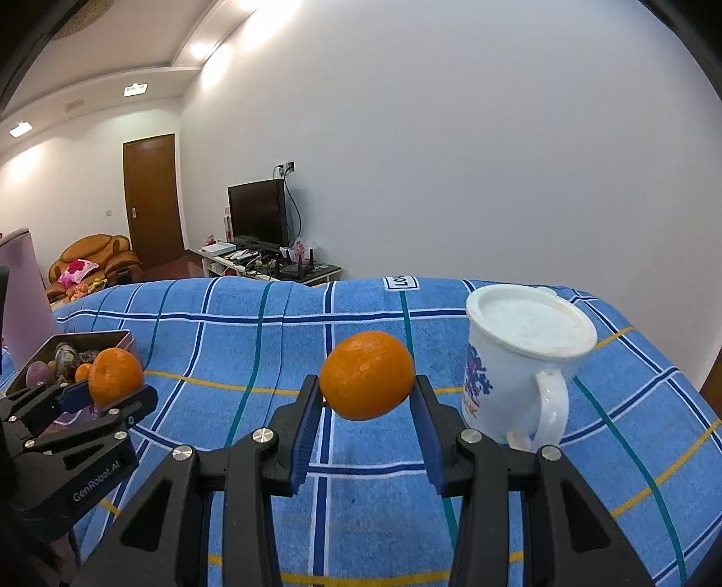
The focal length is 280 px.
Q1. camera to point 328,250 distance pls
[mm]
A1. Maybe 1638 mm.

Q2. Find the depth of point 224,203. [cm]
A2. Looks like 237.5 cm.

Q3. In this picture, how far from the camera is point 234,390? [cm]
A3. Roughly 23.5 cm from the viewpoint.

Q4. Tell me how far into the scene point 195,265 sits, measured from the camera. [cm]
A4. Looks like 327.4 cm.

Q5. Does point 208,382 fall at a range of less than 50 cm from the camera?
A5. Yes.

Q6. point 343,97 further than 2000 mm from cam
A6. No.

